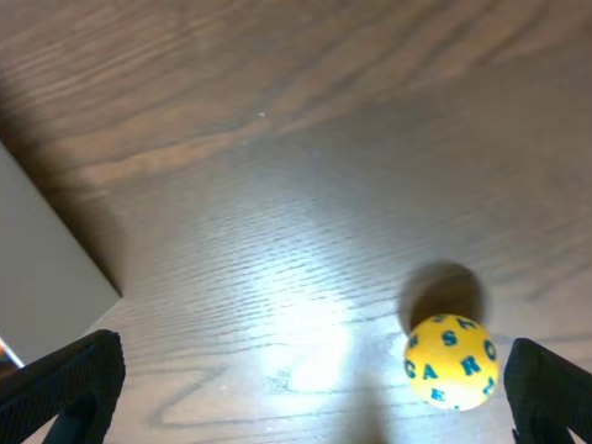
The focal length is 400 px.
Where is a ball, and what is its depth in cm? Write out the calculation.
Position in the image: (450, 347)
Edge pixels: (452, 315), (452, 408)
Span in the image = 408 − 315 = 93 px
Real span ≈ 6.3 cm
Depth = focal length × real span ÷ span in the image = 400 × 6.3 ÷ 93 = 27.1 cm
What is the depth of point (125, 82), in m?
0.288
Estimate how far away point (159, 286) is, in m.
0.345
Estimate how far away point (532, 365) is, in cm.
8.3
